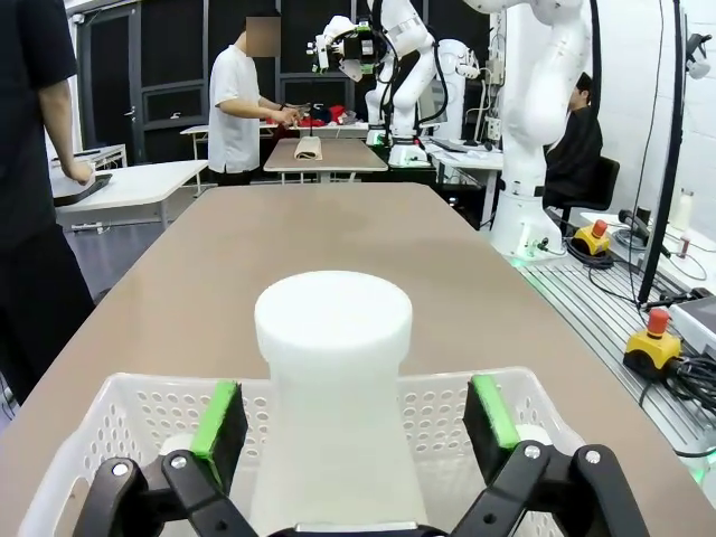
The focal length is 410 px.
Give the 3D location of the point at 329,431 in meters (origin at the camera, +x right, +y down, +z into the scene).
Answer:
(-0.009, 0.049, 0.122)

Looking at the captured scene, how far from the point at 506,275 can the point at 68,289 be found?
35.74 inches

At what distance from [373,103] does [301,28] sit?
2.047 meters

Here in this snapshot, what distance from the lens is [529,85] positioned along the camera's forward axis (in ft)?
2.571

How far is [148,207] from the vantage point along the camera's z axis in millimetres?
1115

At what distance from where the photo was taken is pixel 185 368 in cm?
35.6

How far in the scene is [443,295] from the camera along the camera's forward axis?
19.80 inches

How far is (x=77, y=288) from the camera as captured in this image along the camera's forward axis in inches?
31.92

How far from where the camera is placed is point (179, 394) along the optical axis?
0.234 metres

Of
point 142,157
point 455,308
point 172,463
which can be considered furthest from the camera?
point 142,157

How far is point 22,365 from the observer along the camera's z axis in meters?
0.745

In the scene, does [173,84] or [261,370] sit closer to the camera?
[261,370]

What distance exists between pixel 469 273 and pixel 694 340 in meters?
0.502

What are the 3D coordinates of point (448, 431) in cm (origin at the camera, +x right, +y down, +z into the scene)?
(6.3, 10.7, 26.0)

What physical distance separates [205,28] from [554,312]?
182.41 inches

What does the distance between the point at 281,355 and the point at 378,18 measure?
82.4 centimetres

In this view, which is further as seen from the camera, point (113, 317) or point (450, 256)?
point (450, 256)

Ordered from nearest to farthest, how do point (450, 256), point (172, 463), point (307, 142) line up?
point (172, 463) < point (450, 256) < point (307, 142)

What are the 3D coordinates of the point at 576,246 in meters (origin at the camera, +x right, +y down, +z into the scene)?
(0.605, -0.079, 0.999)

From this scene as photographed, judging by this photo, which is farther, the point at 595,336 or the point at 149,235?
the point at 149,235

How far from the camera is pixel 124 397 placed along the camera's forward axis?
0.758 ft

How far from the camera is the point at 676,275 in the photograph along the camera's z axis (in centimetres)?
79.0

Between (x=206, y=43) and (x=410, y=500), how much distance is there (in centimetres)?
475.6
